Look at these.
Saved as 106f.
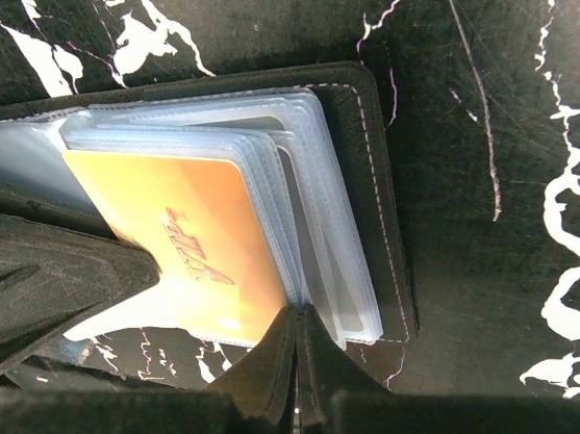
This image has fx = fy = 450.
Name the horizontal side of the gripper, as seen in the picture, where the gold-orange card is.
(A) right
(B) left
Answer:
B
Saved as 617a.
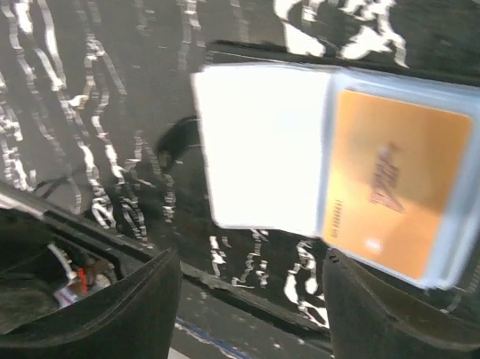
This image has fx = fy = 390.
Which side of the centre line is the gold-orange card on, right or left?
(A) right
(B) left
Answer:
A
